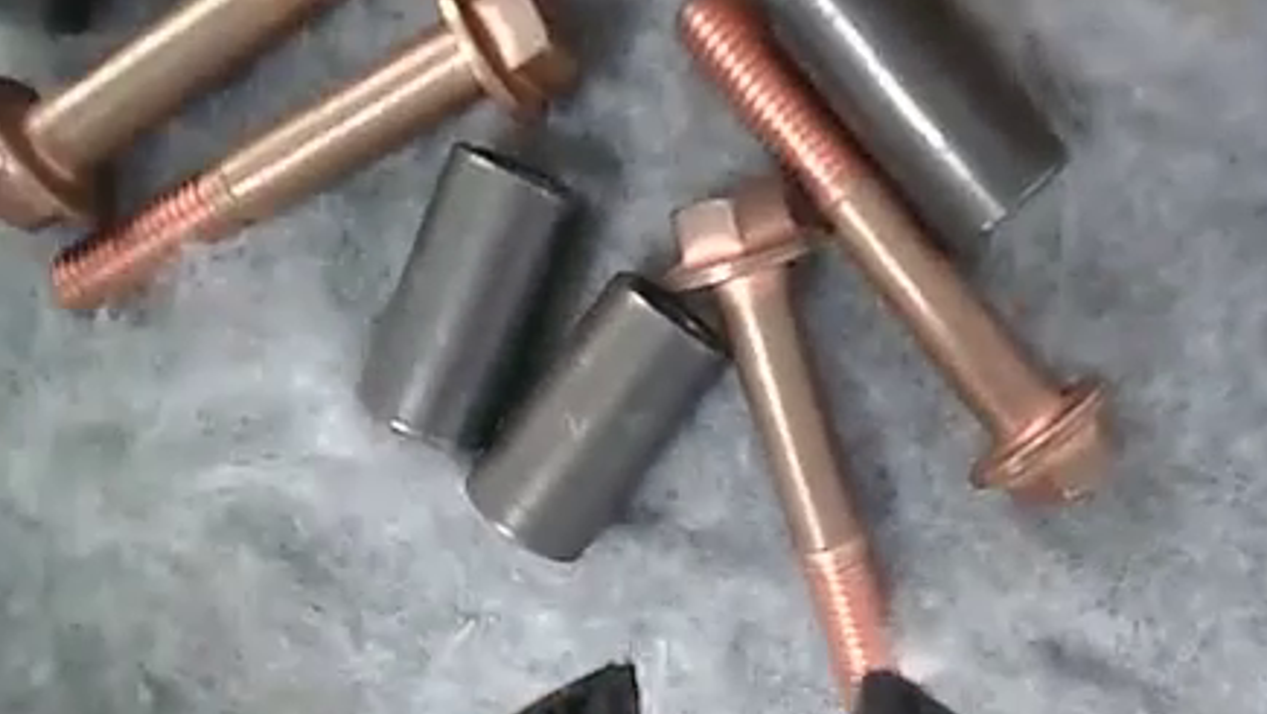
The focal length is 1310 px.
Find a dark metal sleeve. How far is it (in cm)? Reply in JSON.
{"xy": [930, 100], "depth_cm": 15.0}
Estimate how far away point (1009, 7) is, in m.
0.16
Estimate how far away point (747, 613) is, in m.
0.18
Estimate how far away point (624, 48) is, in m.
0.17
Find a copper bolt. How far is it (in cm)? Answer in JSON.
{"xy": [24, 150], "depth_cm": 16.4}
